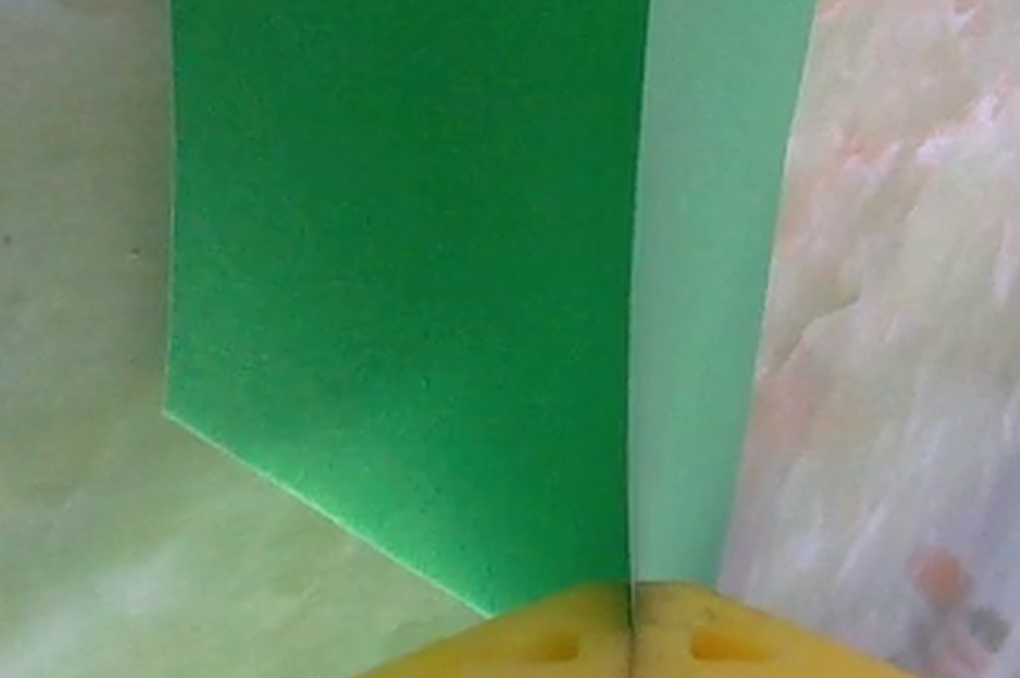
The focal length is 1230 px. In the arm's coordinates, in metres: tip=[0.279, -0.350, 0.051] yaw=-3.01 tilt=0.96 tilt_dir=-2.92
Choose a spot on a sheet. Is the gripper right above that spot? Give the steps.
Sheet: pixel (433, 4)
Where the gripper would land: (583, 545)
Gap right in the picture ≈ -0.002 m
Gap up in the picture ≈ 0.043 m
Picture right, in the arm's axes = (cos(yaw), sin(yaw)) = (cos(-3.01), sin(-3.01)) = (-0.991, -0.131)
Picture up, in the arm's axes = (-sin(yaw), cos(yaw)) = (0.131, -0.991)
Move = gap right × picture right + gap up × picture up = -0.002 × (-0.991, -0.131) + 0.043 × (0.131, -0.991) = (0.008, -0.042) m
Target = tip + move = (0.279, -0.350) + (0.008, -0.042) = (0.287, -0.392) m
Distance to move = √(0.008² + (-0.042)²) = 0.043 m
Lined up (within 0.02 m)? 0.043 ≥ 0.02, so no
